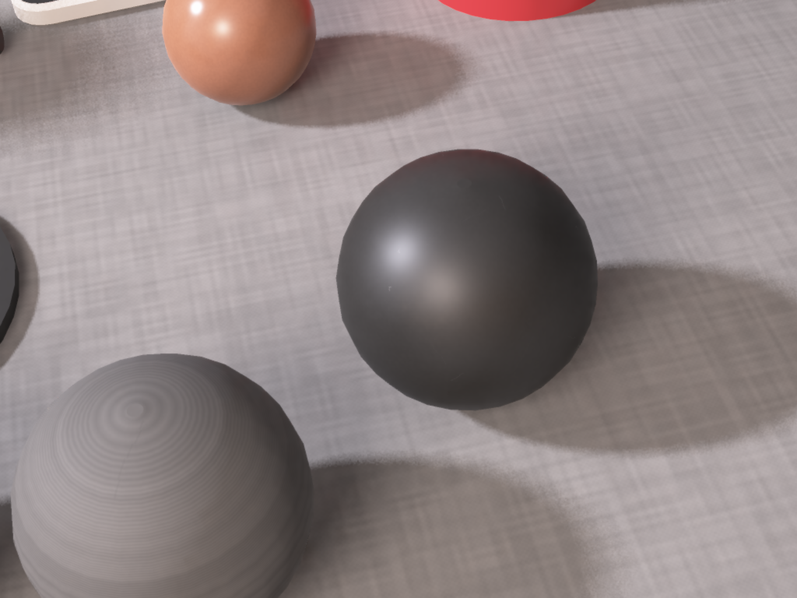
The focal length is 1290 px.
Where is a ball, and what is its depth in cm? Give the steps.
Pixel: (467, 279)
Edges: (336, 279), (597, 279)
Apparent span = 597 - 336 = 261 px
Physical span ≈ 5.5 cm
Distance from the camera = focal length * physical span / apparent span = 1290 * 5.5 / 261 = 27.2 cm
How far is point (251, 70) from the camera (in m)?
0.348
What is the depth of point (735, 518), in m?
0.271
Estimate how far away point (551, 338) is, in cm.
26.3
